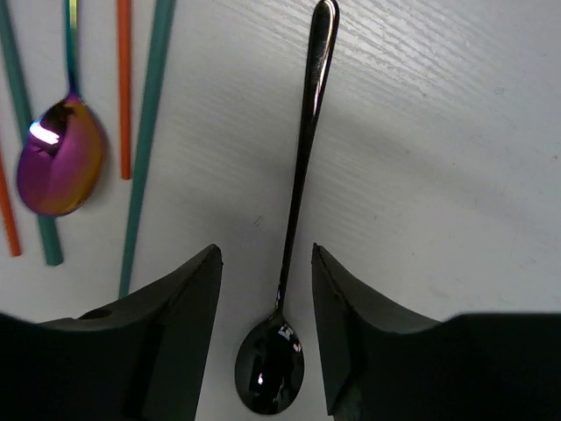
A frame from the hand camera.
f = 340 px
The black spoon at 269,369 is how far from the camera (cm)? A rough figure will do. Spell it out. nineteen centimetres
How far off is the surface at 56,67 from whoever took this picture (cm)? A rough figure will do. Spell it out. fifteen centimetres
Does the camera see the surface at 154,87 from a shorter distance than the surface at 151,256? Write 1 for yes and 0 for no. 1
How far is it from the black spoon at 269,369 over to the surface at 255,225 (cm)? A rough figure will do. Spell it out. eight centimetres
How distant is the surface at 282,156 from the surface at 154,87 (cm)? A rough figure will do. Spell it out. seven centimetres
